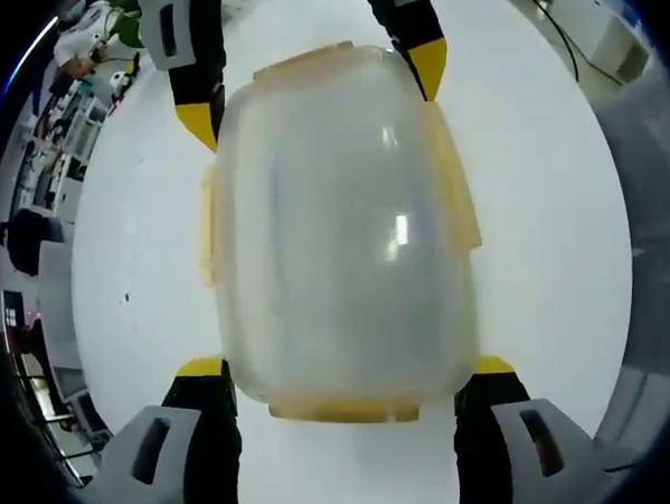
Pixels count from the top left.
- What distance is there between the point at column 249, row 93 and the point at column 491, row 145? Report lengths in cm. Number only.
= 17.0
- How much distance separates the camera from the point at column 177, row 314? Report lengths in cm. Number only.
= 19.5
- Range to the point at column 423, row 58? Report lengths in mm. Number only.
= 79
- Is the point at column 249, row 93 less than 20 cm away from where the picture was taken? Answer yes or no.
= yes
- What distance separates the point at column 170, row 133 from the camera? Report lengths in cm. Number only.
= 23.6
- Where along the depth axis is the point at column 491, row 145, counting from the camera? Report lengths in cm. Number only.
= 13.4
